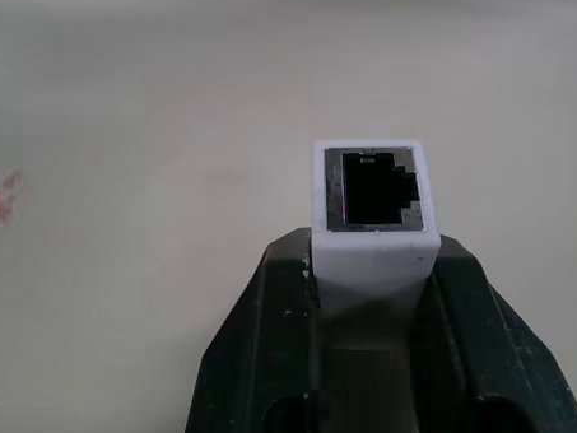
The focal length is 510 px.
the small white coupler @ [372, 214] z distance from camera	0.08 metres
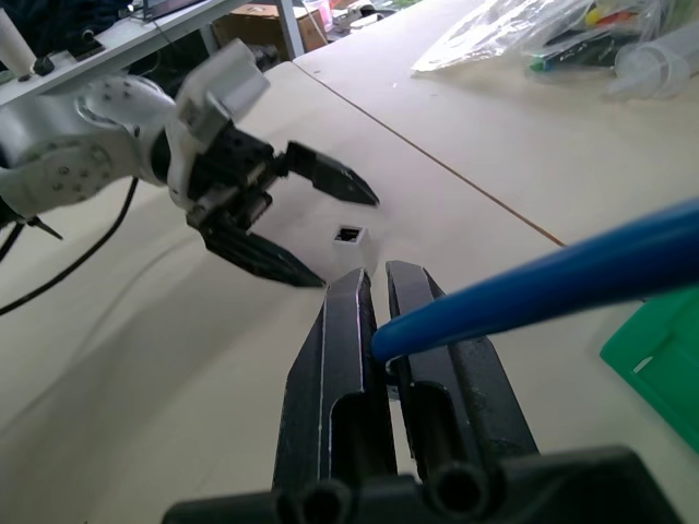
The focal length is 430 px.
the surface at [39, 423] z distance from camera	0.27 metres
